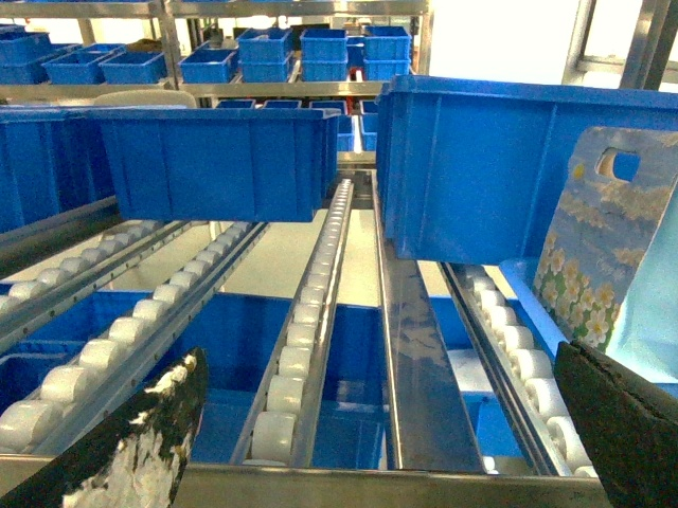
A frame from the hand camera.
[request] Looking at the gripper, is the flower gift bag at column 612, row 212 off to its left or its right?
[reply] Right.
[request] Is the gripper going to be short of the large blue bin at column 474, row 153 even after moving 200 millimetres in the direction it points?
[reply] Yes.
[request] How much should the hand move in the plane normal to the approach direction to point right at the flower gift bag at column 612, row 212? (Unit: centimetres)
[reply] Right: 16.5 centimetres, down: 4.4 centimetres.
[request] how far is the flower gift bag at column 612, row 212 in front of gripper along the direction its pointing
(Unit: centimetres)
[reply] Around 18.4 centimetres.
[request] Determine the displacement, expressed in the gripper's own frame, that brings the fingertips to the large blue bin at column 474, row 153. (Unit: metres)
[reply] Right: 0.106 metres, down: 0.044 metres, forward: 0.314 metres.
